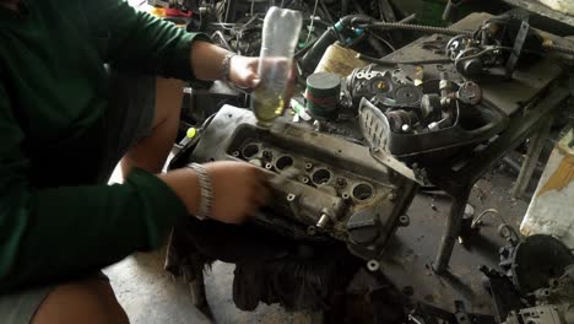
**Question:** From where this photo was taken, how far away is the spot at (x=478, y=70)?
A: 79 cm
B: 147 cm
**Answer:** B

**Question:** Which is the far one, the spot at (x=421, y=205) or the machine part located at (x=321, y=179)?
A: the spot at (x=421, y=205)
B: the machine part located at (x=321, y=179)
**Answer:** A

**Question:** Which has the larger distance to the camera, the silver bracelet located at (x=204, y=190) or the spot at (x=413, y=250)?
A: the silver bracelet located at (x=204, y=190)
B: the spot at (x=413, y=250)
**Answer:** B

